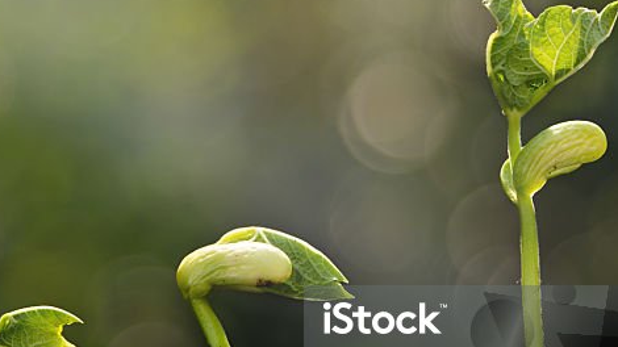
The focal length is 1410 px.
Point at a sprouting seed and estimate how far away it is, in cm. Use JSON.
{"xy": [552, 147], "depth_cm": 24.2}
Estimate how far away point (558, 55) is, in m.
0.24
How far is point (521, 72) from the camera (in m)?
0.24
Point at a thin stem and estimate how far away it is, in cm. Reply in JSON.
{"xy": [529, 266], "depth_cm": 24.6}
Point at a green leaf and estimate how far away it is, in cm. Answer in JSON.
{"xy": [303, 262], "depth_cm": 24.6}
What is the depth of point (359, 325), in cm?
26.9
